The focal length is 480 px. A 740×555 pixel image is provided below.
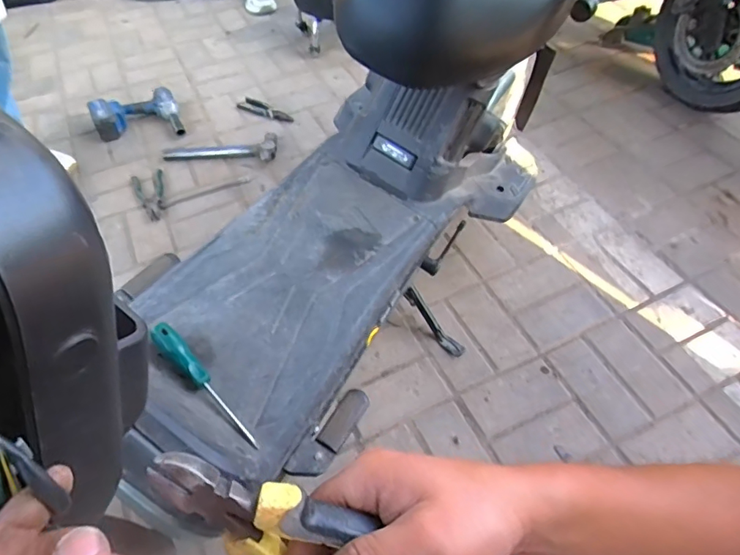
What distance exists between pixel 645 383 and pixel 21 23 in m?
2.31

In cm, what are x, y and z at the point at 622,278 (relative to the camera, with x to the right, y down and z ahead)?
(54.2, 0.2, 105.5)

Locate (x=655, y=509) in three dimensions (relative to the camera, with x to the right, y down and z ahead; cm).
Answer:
(16.0, 13.1, 27.9)

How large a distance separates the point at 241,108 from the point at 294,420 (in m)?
1.12

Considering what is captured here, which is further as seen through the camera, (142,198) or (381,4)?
(142,198)

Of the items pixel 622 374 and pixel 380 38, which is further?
pixel 622 374

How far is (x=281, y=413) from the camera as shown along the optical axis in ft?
1.89

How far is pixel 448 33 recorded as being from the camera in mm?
496

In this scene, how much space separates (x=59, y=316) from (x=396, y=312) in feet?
2.85

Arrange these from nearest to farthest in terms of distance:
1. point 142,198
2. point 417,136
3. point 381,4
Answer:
point 381,4, point 417,136, point 142,198

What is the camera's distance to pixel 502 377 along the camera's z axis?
933mm

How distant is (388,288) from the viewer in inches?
28.11

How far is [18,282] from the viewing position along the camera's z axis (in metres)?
0.15

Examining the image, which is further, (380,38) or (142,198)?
(142,198)

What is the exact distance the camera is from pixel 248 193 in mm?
1226

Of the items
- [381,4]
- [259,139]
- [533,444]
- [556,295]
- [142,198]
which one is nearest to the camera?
[381,4]

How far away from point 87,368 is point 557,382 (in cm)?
87.9

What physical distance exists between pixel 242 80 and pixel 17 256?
1529 millimetres

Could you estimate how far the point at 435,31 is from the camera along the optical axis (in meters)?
0.49

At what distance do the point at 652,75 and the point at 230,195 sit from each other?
126.8 cm

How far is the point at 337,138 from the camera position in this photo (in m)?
0.83

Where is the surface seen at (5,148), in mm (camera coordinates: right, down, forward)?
(-125, -44, 159)

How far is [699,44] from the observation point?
1209 millimetres
